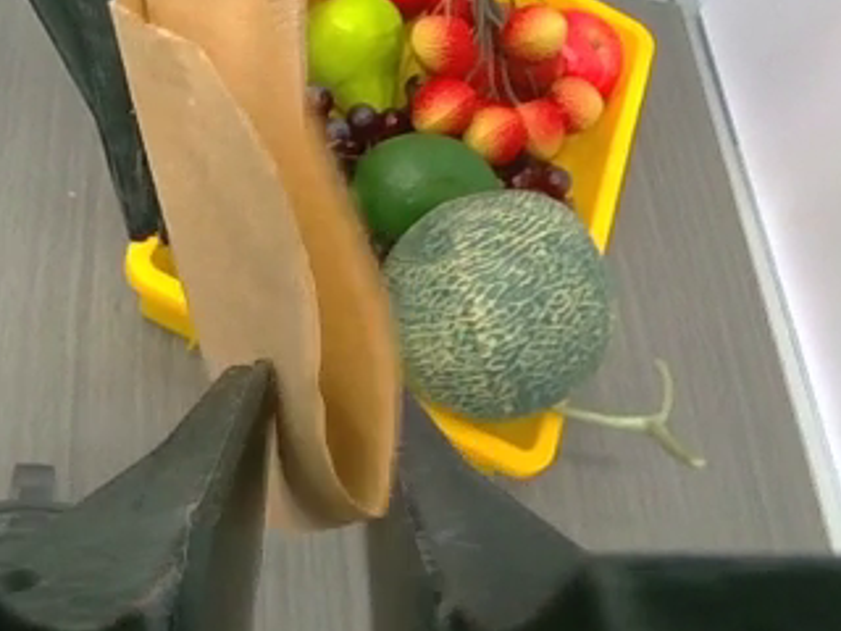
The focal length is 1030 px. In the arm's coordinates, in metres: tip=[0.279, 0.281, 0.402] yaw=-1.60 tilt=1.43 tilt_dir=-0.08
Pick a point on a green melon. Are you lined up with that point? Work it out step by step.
Green melon: pixel (498, 277)
Where the gripper would land if lowered straight down: (310, 399)
Error right in the image ≈ 0.168 m
Error up in the image ≈ 0.187 m
Image right, in the arm's axes = (cos(yaw), sin(yaw)) = (cos(-1.60), sin(-1.60)) = (-0.029, -1.000)
Image up, in the arm's axes = (-sin(yaw), cos(yaw)) = (1.000, -0.029)
Move = error right × image right + error up × image up = 0.168 × (-0.029, -1.000) + 0.187 × (1.000, -0.029) = (0.182, -0.173) m
Target = tip + move = (0.279, 0.281) + (0.182, -0.173) = (0.461, 0.108) m
Distance to move = √(0.182² + (-0.173)²) = 0.251 m
Lined up (within 0.02 m)? 0.251 ≥ 0.02, so no
